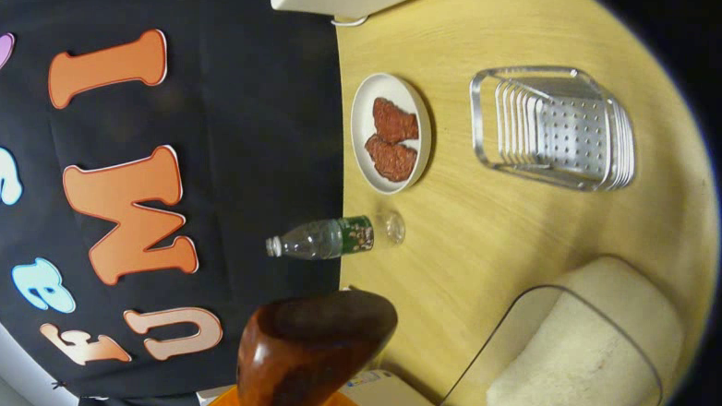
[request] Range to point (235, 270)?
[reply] Its depth is about 70.5 centimetres.
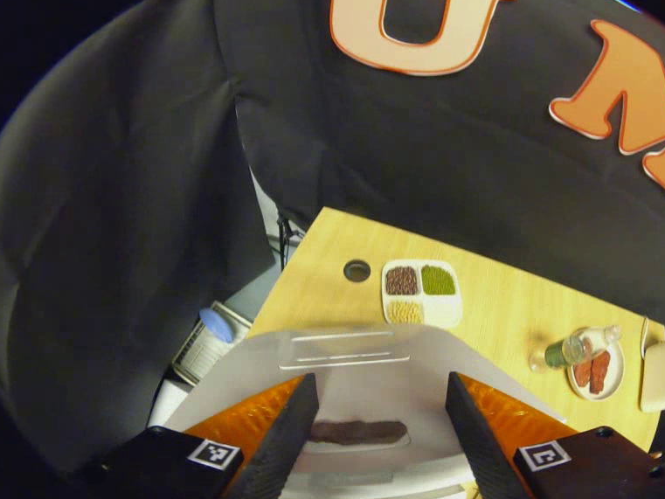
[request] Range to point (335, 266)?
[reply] Its depth is about 64.7 centimetres.
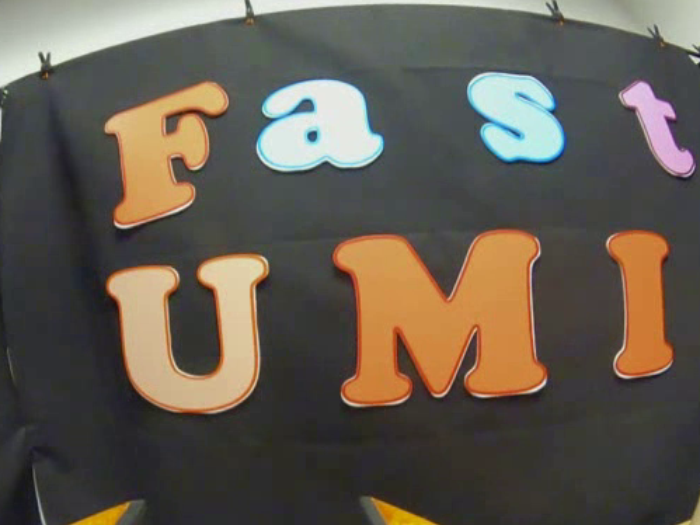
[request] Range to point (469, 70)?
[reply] Its depth is about 87.2 centimetres.
